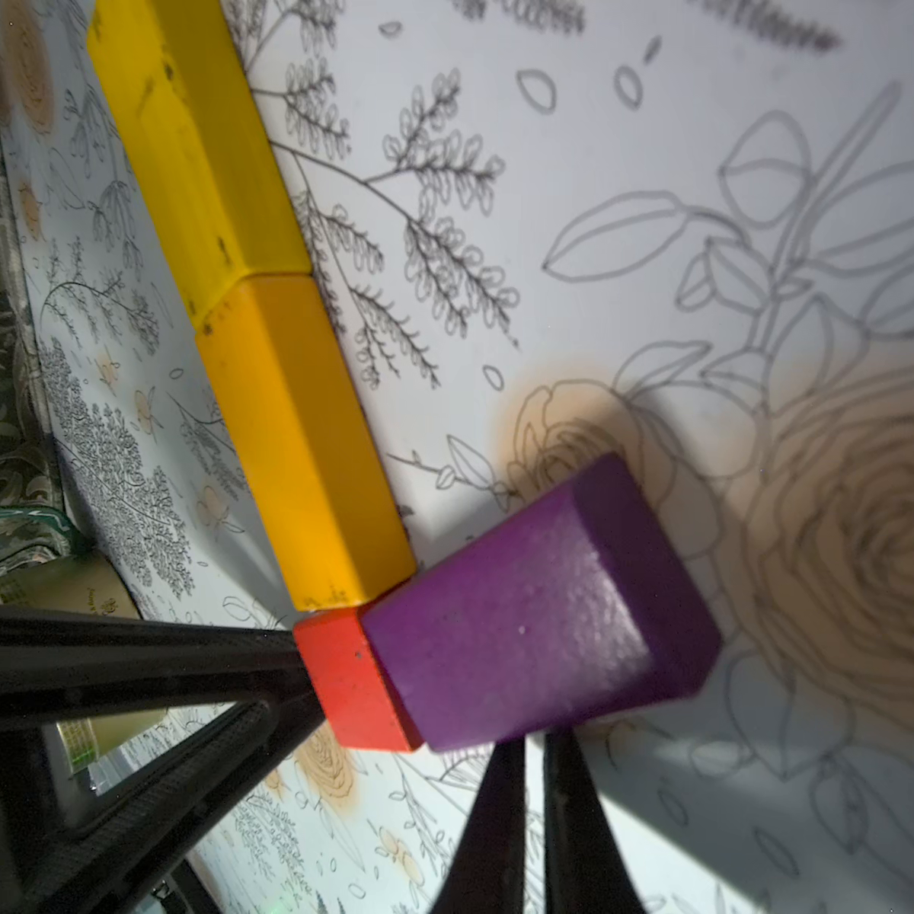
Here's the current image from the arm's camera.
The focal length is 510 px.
Is the orange block at (367,715) less than 6 centimeters from the gripper's fingertips?
Yes.
Can you tell me the distance from the gripper's fingers to the yellow-orange block at (266,337)?
That's about 8.7 centimeters.
Should the arm shift up or down, in the image from its camera, to be aimed at the purple block at (555,626)?
Up.
